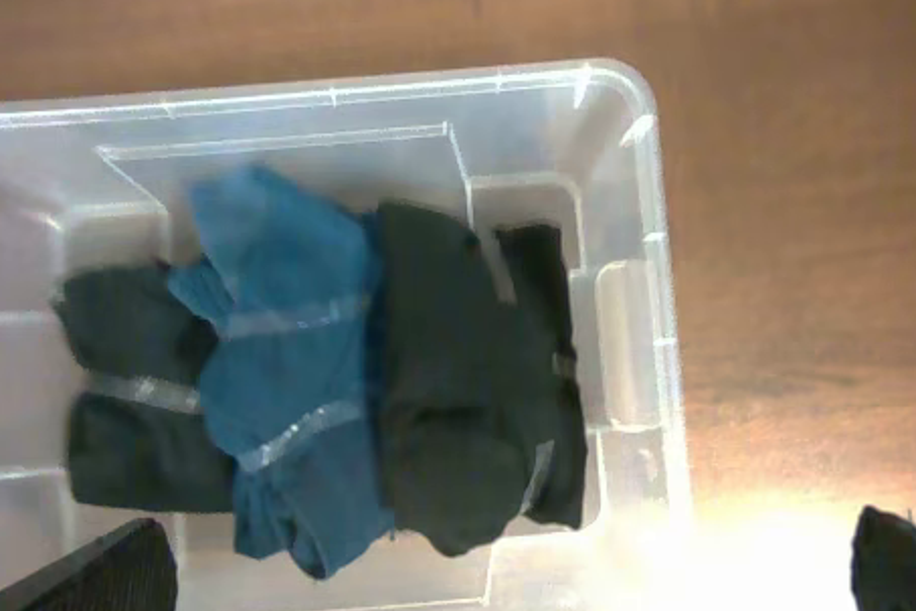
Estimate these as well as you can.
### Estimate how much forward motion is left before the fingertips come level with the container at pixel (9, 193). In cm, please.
about 31.0 centimeters

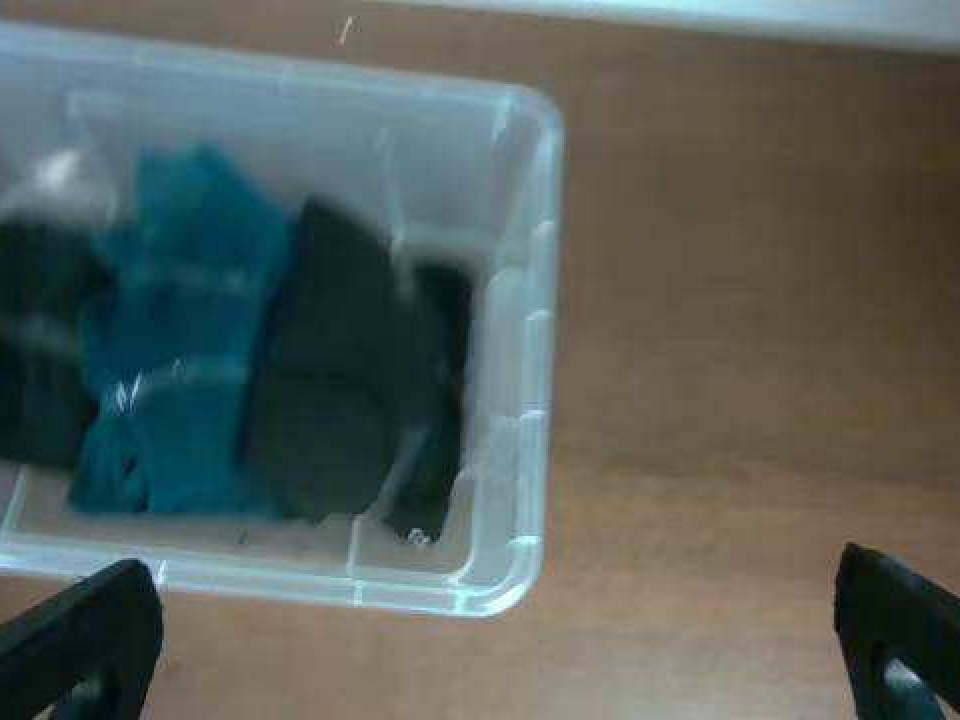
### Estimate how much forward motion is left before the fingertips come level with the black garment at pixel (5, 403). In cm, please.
about 25.2 centimeters

